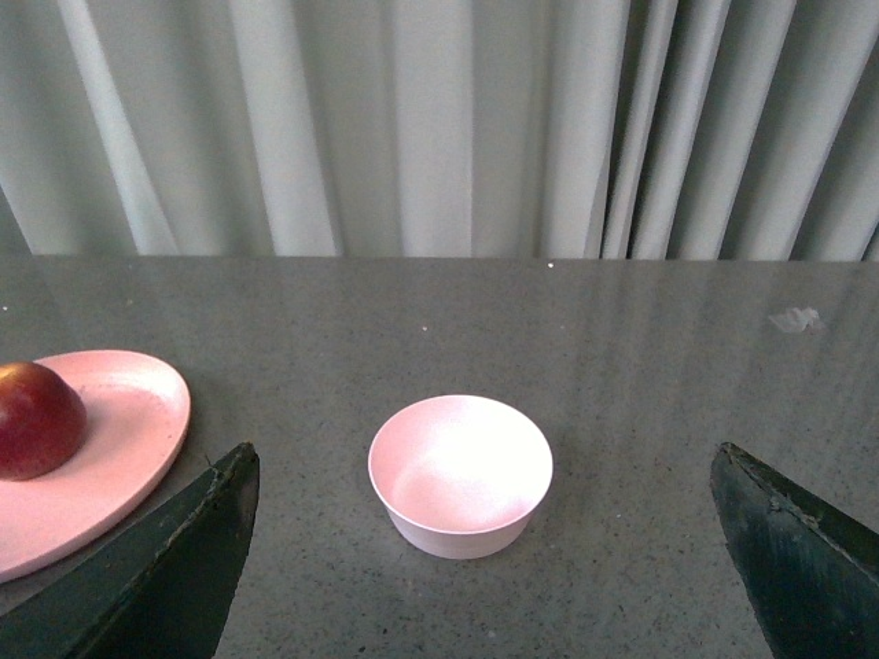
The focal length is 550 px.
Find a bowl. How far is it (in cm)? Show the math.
Location: (460, 472)
Edges: (423, 400), (506, 545)
Size in the image = √((506 − 423)² + (545 − 400)²) = 167 px
Physical size ≈ 12.0 cm
Depth = focal length × physical size / size in the image = 550 × 12.0 / 167 = 39.5 cm
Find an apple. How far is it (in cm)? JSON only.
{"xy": [33, 420], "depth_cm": 37.9}
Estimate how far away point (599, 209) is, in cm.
65.6
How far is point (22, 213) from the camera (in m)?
0.707
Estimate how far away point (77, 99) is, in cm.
63.7
